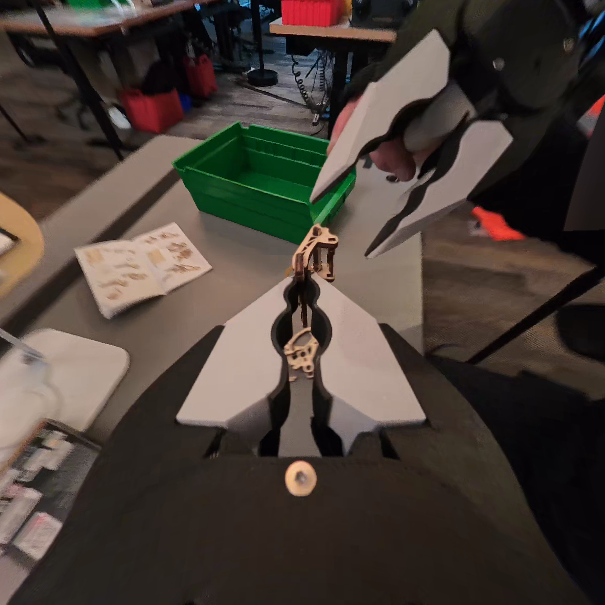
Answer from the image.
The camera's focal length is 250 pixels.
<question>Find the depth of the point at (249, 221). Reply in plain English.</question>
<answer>The camera is separated from the point at (249, 221) by 49.5 cm.</answer>
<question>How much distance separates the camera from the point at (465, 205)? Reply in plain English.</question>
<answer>Seen from the camera, the point at (465, 205) lies at a depth of 170.1 cm.</answer>
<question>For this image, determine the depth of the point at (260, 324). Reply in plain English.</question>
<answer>The distance from the camera to the point at (260, 324) is 9.5 cm.</answer>
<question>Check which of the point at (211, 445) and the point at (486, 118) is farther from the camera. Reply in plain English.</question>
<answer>When the point at (211, 445) and the point at (486, 118) are compared by camera distance, the farther is the point at (486, 118).</answer>
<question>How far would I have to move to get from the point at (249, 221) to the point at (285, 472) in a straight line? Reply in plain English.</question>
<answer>Measured point to point, the point at (249, 221) and the point at (285, 472) are 49.5 cm apart.</answer>
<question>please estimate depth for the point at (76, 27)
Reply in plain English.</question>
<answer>From where the picture was taken, the point at (76, 27) is about 147.0 cm away.</answer>
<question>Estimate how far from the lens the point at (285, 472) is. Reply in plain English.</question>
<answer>The point at (285, 472) has a depth from the camera of 5.0 cm.</answer>
